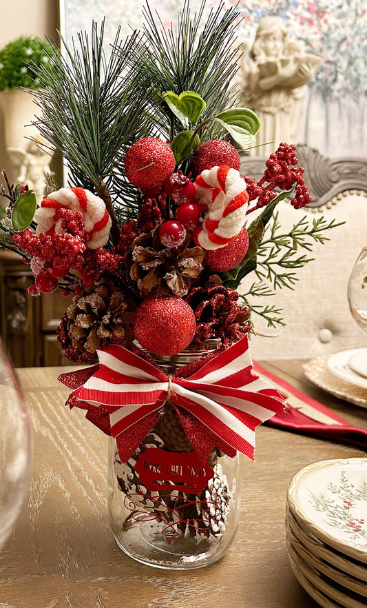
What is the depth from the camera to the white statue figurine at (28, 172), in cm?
195.9
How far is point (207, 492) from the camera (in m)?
0.425
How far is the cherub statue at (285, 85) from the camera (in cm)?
172.6
